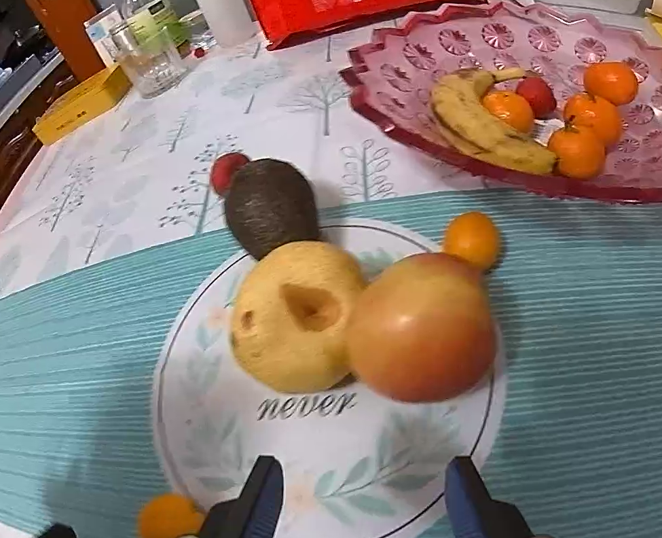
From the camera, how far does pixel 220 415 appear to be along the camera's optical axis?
0.701 ft

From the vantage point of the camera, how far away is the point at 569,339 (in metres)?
0.188

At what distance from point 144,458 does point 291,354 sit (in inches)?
4.95

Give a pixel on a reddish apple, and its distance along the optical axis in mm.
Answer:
[422,335], 145 mm

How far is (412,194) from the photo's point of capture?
0.894 feet

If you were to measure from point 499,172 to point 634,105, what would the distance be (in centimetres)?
20.7

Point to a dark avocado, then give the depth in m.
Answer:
[269,216], 0.229 m

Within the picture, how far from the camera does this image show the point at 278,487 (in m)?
0.106

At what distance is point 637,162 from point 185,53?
2.114 feet

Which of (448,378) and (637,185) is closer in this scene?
(448,378)

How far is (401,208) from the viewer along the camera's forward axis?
267 millimetres

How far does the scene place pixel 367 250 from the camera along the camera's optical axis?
25.3 cm

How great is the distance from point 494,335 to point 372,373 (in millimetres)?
51

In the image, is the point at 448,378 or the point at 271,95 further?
the point at 271,95

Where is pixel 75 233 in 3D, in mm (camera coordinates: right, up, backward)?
(-265, 50, -375)

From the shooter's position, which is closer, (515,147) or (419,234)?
(515,147)

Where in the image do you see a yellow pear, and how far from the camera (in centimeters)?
[293,317], 17.6 centimeters

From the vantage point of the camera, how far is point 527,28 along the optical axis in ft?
1.004

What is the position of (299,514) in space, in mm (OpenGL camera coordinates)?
(-17, -115, -172)

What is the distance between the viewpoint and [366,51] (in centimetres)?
28.2
